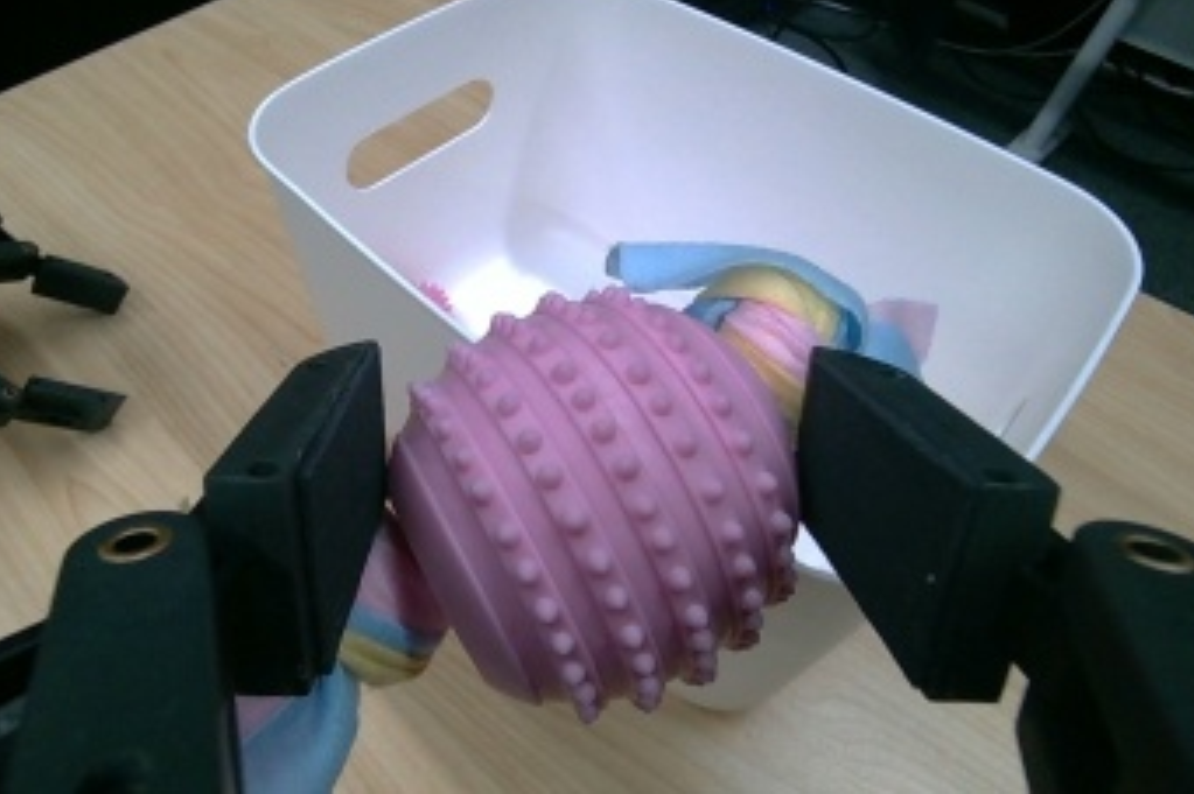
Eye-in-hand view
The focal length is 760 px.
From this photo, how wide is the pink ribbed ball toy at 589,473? That'd be about 4.8cm.
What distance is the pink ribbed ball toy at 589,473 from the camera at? Roughly 8.7cm.
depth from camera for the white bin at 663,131 Somewhere near 35.3cm.
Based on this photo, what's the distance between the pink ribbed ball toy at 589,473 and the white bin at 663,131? roughly 29.9cm
